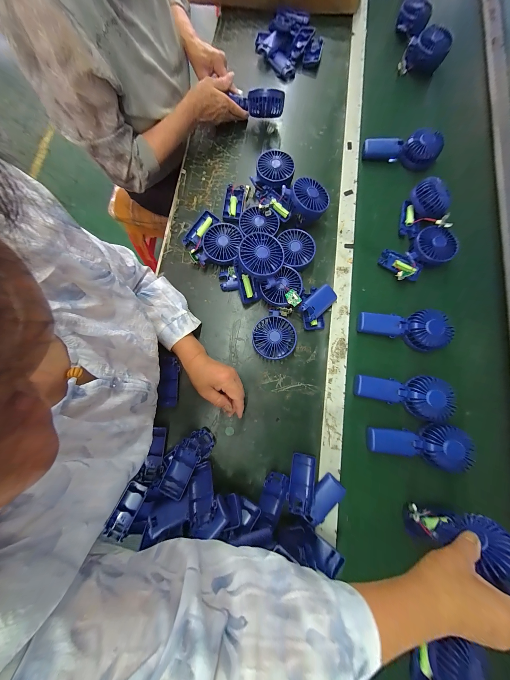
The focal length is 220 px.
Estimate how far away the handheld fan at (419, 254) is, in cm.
50.8
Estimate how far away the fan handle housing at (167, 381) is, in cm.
44.7
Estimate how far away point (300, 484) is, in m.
0.391
